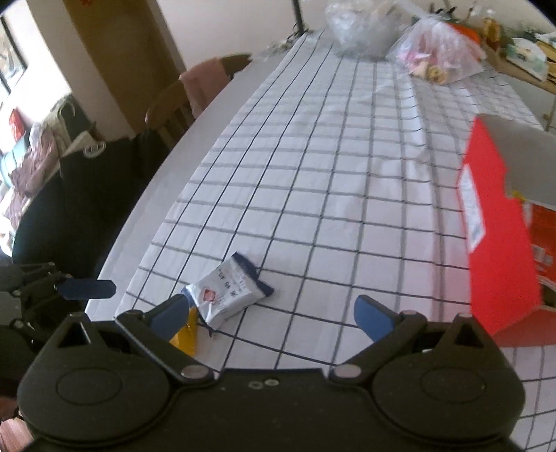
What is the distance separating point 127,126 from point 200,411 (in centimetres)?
233.0

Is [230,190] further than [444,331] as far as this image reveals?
Yes

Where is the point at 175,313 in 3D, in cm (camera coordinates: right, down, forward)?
(-4.4, 3.5, 10.8)

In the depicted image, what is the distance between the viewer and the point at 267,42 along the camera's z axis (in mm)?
865

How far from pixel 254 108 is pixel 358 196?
12.09 inches

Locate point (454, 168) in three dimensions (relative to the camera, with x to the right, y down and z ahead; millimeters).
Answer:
(247, -92, 281)

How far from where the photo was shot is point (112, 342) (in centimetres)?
7.2

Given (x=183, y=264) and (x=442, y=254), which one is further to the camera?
(x=183, y=264)

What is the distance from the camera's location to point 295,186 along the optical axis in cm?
32.3

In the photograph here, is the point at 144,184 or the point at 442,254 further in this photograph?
the point at 144,184

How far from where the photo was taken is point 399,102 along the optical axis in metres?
0.388

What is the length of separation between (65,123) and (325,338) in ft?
6.597

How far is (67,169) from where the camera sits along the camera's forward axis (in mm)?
538

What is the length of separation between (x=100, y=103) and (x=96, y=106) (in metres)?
0.041

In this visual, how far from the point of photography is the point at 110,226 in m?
0.594

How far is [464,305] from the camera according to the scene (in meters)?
0.191

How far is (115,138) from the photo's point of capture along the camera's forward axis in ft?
5.578
